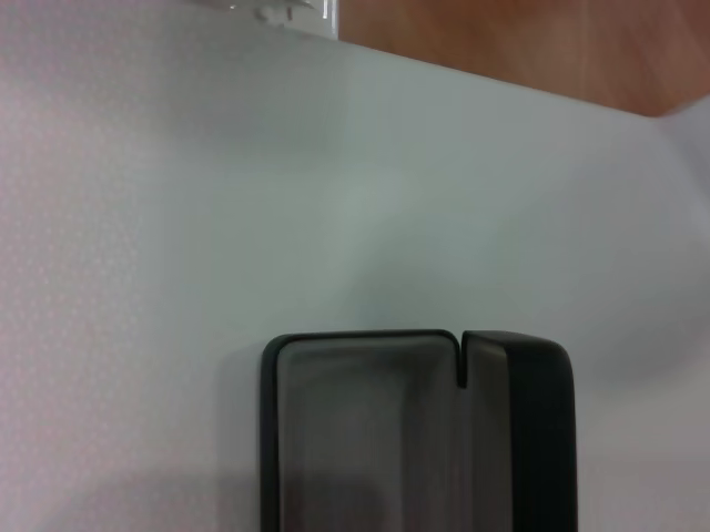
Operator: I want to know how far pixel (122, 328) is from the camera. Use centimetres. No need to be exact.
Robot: around 21 centimetres
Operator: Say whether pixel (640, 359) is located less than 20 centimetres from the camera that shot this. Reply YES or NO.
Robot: NO
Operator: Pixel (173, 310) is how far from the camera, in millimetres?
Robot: around 215 millimetres
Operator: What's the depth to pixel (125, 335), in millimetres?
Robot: around 209 millimetres
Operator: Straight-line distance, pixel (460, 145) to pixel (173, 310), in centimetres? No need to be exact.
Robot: around 12 centimetres
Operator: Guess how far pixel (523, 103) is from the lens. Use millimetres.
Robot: around 270 millimetres
